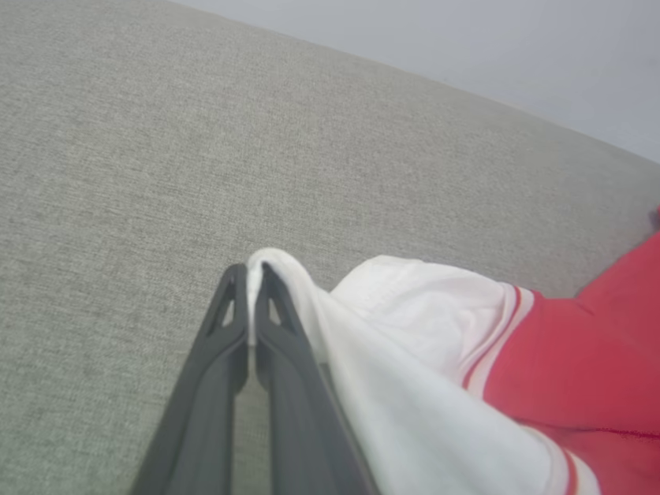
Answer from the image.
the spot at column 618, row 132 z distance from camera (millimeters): 715
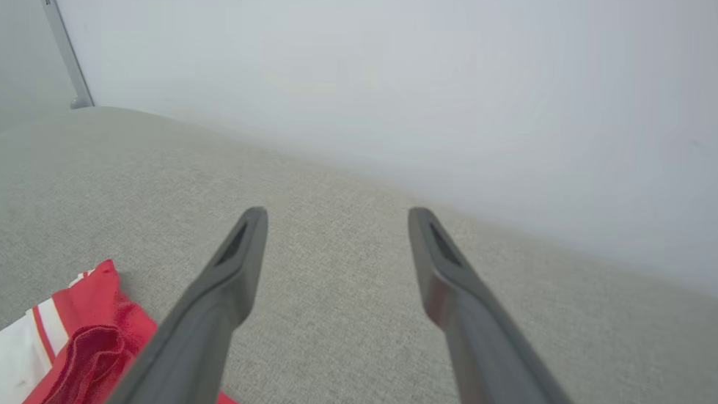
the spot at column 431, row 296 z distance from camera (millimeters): 87
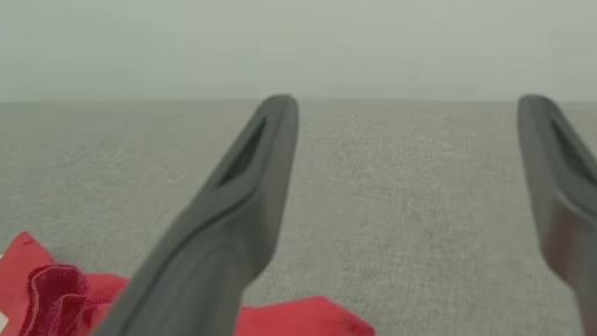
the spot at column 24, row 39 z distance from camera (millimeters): 870
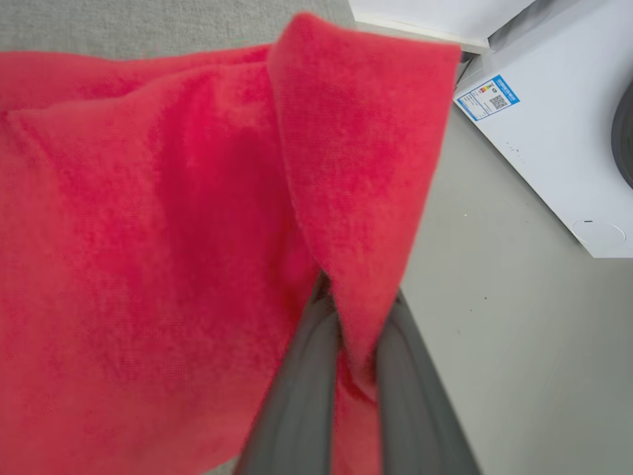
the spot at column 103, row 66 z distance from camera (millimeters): 145
